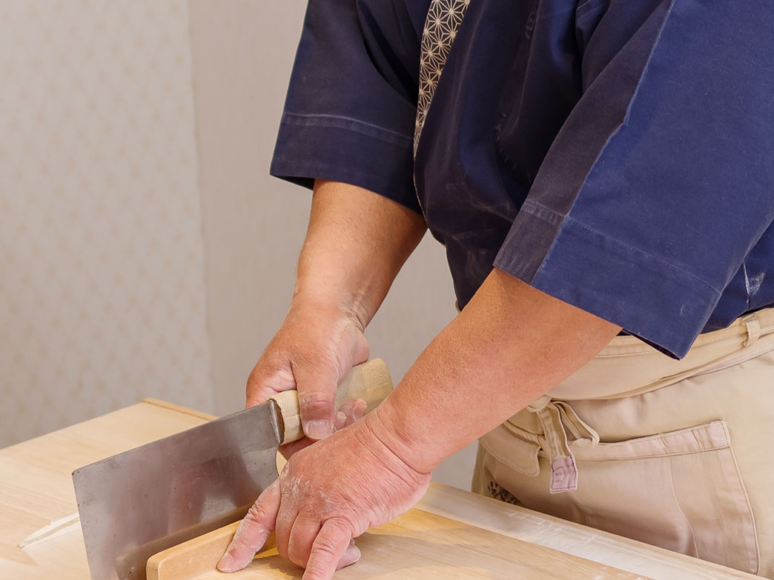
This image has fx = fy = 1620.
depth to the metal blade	1.138 m.
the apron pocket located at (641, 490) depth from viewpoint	1.232 m.
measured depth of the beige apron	1.195 m.
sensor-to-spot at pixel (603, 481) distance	1.248 m.
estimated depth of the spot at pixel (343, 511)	1.123 m.
